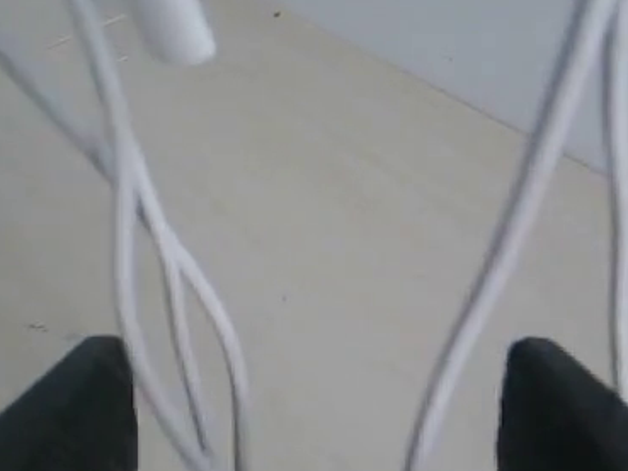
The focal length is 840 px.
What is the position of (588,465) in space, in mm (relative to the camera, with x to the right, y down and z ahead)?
(29, 24, 90)

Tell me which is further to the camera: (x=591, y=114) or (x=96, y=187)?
(x=96, y=187)

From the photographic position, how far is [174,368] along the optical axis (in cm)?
49.0

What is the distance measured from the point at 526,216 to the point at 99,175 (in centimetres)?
31.9

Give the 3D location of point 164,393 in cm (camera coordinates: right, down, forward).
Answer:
(-8.1, 8.5, 46.3)

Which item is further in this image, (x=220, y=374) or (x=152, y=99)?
(x=152, y=99)

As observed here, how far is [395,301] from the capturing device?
51.0 cm

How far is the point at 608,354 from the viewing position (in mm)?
465

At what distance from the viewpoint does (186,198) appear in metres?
0.61

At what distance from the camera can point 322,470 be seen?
16.94 inches

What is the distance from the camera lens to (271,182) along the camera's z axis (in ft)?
2.02

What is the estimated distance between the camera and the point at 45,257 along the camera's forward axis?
0.58 meters

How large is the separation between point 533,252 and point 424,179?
102 millimetres

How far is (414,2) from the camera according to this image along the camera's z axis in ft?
2.15

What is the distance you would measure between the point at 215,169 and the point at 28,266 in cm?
15.1

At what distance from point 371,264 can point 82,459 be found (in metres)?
0.44

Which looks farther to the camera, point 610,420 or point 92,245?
point 92,245
